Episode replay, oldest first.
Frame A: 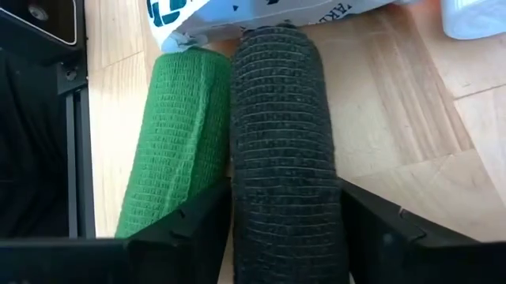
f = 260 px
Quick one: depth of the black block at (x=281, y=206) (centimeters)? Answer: The range from the camera to the black block at (x=281, y=206) is 8.0 centimeters.
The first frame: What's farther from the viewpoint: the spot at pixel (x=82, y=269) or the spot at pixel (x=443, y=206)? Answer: Of the pair the spot at pixel (x=82, y=269) and the spot at pixel (x=443, y=206), the one farther out is the spot at pixel (x=443, y=206).
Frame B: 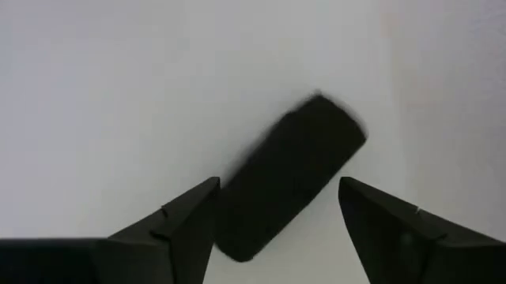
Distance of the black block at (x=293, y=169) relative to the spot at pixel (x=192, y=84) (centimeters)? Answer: The distance of the spot at pixel (x=192, y=84) from the black block at (x=293, y=169) is about 8.1 centimeters.
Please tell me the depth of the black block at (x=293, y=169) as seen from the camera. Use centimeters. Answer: The image puts the black block at (x=293, y=169) at a depth of 15.0 centimeters.
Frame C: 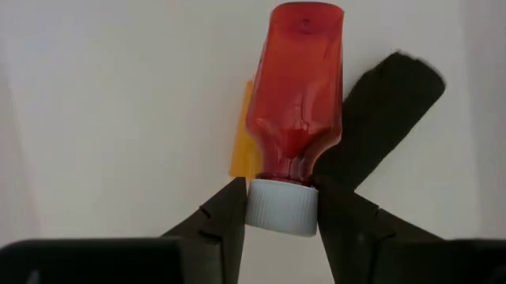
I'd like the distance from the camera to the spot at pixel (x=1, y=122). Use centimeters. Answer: Measured from the camera, the spot at pixel (x=1, y=122) is 17.9 centimeters away.
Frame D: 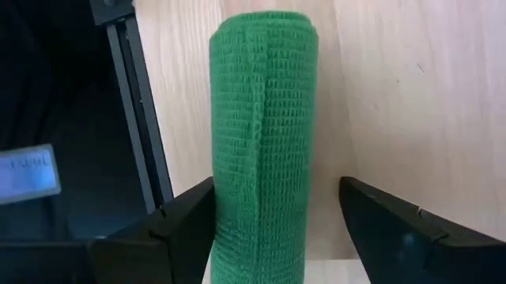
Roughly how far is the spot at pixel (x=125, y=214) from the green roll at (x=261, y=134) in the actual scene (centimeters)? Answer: The segment joining the spot at pixel (x=125, y=214) and the green roll at (x=261, y=134) has a length of 9.8 centimeters.
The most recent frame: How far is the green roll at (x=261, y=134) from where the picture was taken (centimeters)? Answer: The green roll at (x=261, y=134) is at a depth of 7.5 centimeters.
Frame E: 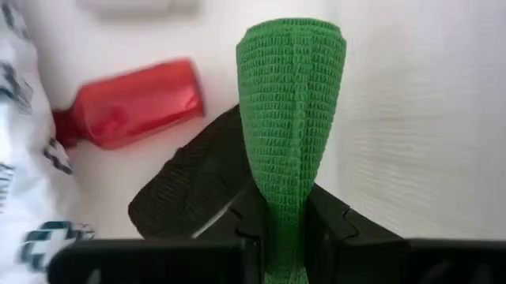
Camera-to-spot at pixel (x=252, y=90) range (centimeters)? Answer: In this image, the depth of the spot at pixel (x=252, y=90) is roughly 8.4 centimeters.
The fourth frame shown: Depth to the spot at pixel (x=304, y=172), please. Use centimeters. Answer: The spot at pixel (x=304, y=172) lies at roughly 8.4 centimeters from the camera.
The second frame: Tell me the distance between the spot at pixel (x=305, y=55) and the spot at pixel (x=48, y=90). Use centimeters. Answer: The 3D distance between the spot at pixel (x=305, y=55) and the spot at pixel (x=48, y=90) comes to 16.0 centimeters.
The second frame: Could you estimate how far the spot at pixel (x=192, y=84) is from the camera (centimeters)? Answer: Looking through the camera, the spot at pixel (x=192, y=84) is about 16.1 centimeters away.
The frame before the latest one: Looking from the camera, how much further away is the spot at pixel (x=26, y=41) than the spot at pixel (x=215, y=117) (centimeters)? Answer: Measured from the camera, the spot at pixel (x=26, y=41) sits behind the spot at pixel (x=215, y=117) by 3.9 centimeters.
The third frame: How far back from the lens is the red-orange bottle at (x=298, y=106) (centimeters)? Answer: The distance between the lens and the red-orange bottle at (x=298, y=106) is 9.3 centimeters.
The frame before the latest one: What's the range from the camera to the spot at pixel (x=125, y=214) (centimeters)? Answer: In camera coordinates, the spot at pixel (x=125, y=214) has a depth of 13.2 centimeters.
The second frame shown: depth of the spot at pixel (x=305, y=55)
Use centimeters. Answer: Measured from the camera, the spot at pixel (x=305, y=55) is 16.7 centimeters away.
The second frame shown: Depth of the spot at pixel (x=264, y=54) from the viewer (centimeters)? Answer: The distance from the camera to the spot at pixel (x=264, y=54) is 16.3 centimeters.
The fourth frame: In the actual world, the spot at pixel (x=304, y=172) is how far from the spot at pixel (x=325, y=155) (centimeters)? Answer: A string stretched from the spot at pixel (x=304, y=172) to the spot at pixel (x=325, y=155) would measure 2.3 centimeters.
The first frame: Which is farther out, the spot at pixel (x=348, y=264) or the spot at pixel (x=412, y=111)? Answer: Depth comparison of the spot at pixel (x=348, y=264) and the spot at pixel (x=412, y=111): the farther is the spot at pixel (x=412, y=111).
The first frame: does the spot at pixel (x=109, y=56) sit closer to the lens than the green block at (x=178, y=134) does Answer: no
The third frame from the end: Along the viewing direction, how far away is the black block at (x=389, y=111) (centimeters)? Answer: The depth of the black block at (x=389, y=111) is 16.8 centimeters.
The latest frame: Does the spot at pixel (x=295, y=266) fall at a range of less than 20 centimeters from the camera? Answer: yes
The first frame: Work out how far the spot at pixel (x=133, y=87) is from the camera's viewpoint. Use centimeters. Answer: Relative to the camera, the spot at pixel (x=133, y=87) sits at a depth of 14.3 centimeters.
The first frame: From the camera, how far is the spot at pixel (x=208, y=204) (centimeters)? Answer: The spot at pixel (x=208, y=204) appears at a camera distance of 7.7 centimeters.
